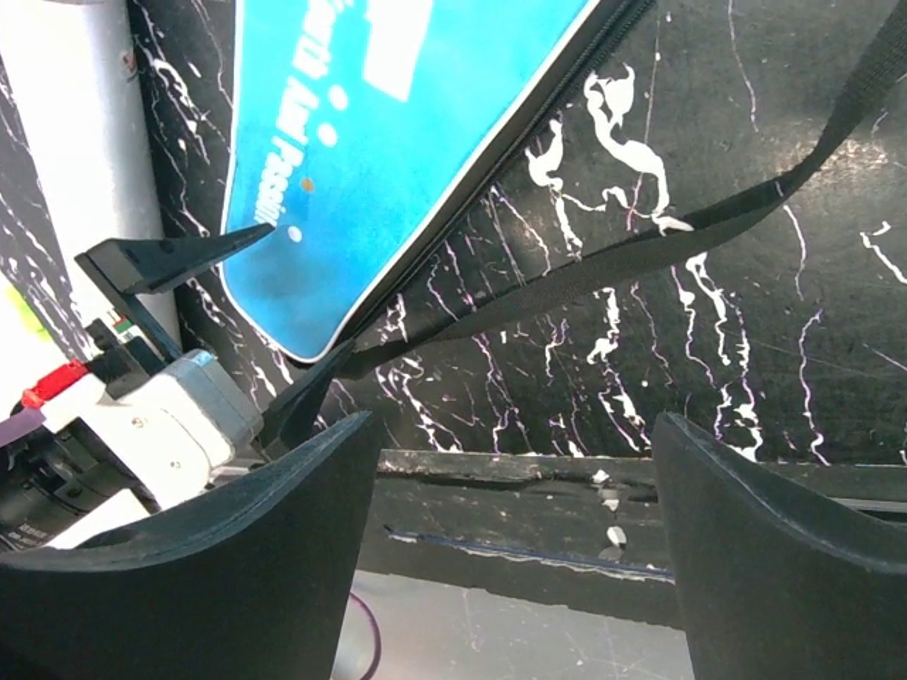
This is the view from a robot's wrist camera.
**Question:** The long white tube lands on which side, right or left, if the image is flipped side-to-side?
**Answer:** Right

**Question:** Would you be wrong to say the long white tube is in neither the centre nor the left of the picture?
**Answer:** Yes

